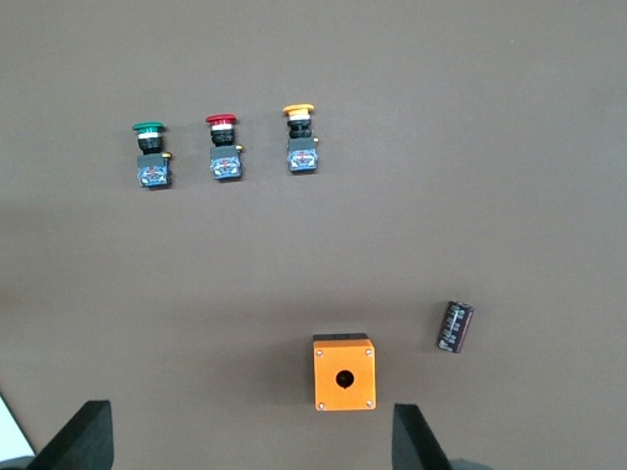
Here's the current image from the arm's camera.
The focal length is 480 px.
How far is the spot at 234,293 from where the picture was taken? 62.5 cm or so.
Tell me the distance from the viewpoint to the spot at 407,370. Looks like 63.8 cm.
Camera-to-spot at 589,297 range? 63.8 cm from the camera.
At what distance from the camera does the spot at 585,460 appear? It's roughly 65.3 cm from the lens.
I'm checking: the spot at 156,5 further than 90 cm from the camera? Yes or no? No.
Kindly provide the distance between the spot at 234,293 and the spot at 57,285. That's roughly 23.7 cm.
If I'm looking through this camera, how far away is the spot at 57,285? Roughly 61.7 cm.
